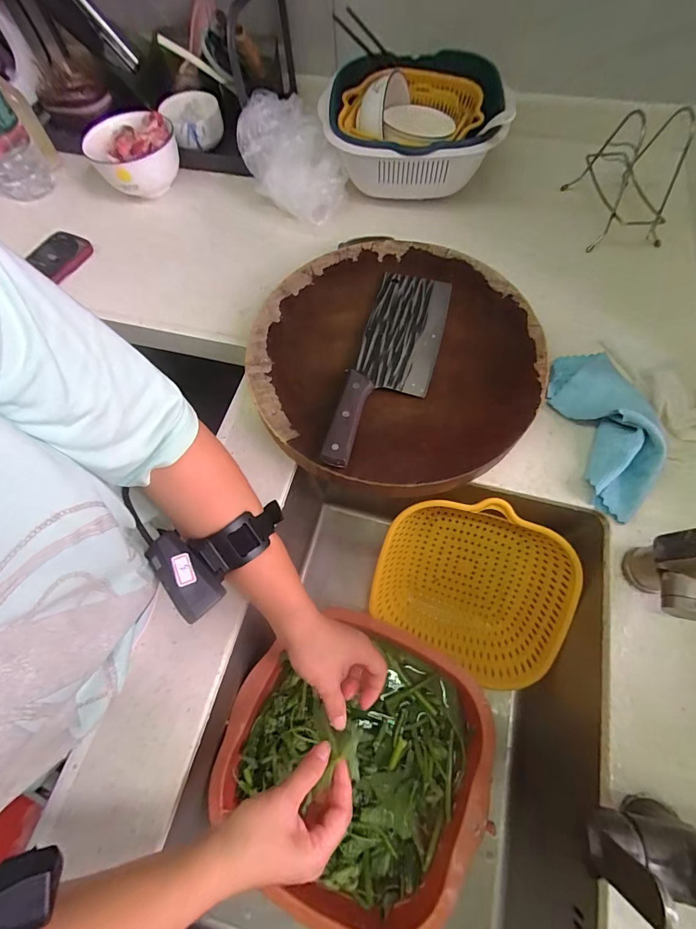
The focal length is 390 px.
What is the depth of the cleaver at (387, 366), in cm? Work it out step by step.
Edges: (411, 275), (342, 468)
Actual span ≈ 24.1 cm
Apparent span = √((411 − 342)² + (468 − 275)²) = 205 px
Distance = focal length × actual span / apparent span = 390 × 24.1 / 205 = 45.8 cm
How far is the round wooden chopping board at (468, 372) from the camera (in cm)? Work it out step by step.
Edges: (244, 366), (548, 366)
Actual span ≈ 38.1 cm
Apparent span = 548 − 244 = 304 px
Distance = focal length × actual span / apparent span = 390 × 38.1 / 304 = 48.9 cm
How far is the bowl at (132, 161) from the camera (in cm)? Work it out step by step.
Edges: (83, 152), (179, 152)
Actual span ≈ 16.3 cm
Apparent span = 179 − 83 = 96 px
Distance = focal length × actual span / apparent span = 390 × 16.3 / 96 = 66.2 cm
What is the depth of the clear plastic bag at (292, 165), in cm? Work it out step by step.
Edges: (254, 92), (326, 220)
Actual span ≈ 22.9 cm
Apparent span = √((326 − 254)² + (220 − 92)²) = 147 px
Distance = focal length × actual span / apparent span = 390 × 22.9 / 147 = 60.8 cm
